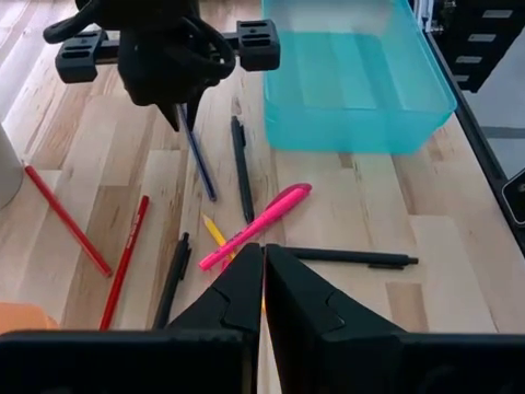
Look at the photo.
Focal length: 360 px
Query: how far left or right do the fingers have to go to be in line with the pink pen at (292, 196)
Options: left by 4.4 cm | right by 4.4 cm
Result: right by 4.4 cm
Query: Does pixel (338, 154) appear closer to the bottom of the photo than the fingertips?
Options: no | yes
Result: no
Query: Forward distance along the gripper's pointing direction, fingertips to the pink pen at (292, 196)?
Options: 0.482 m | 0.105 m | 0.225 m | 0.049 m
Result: 0.225 m
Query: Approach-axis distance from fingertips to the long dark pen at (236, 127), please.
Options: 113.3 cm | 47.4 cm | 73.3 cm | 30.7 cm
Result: 30.7 cm
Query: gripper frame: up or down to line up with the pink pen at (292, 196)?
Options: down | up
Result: down
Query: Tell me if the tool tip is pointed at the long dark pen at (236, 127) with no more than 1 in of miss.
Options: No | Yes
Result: Yes
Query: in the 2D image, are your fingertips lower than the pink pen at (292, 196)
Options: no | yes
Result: yes
